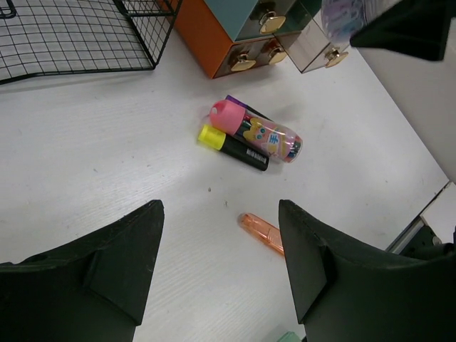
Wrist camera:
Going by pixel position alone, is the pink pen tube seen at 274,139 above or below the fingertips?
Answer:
above
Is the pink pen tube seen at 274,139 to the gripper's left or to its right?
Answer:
right
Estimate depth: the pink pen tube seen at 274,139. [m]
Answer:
0.375
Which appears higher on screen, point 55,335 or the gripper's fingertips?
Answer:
the gripper's fingertips
